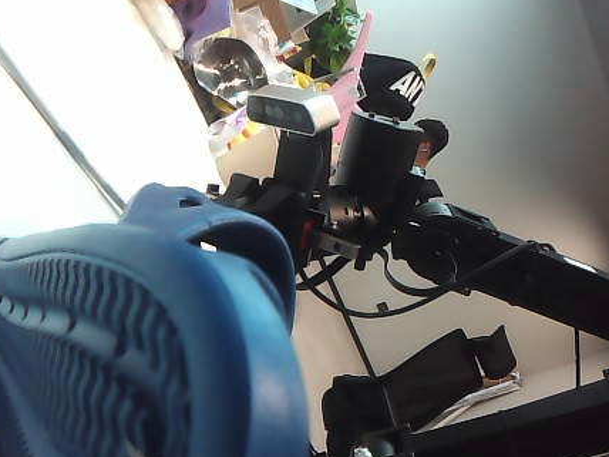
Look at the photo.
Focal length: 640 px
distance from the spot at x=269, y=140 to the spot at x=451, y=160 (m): 3.47
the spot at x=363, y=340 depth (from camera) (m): 4.28
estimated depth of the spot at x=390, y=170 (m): 0.51
